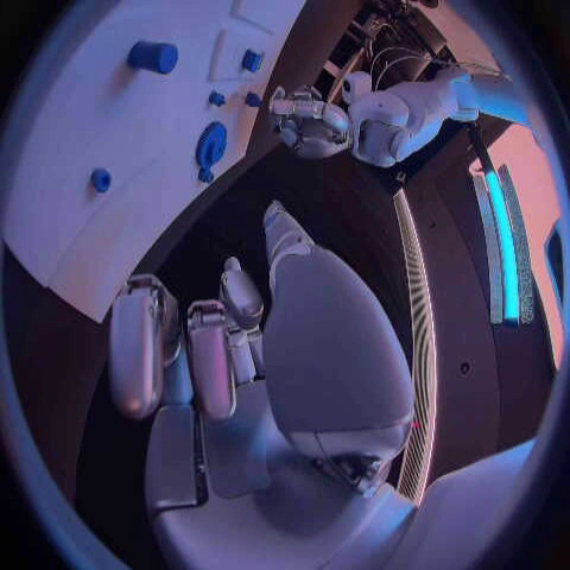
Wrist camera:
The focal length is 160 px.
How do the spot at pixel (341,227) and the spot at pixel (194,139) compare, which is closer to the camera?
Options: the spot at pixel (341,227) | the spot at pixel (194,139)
the spot at pixel (194,139)

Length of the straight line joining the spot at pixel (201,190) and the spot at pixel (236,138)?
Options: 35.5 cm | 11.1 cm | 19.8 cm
11.1 cm

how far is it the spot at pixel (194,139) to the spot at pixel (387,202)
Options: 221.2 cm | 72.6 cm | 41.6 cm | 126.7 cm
221.2 cm

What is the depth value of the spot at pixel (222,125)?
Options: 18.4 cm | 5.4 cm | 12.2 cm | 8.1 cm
18.4 cm

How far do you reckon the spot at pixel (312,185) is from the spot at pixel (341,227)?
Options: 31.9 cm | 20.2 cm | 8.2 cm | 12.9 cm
31.9 cm

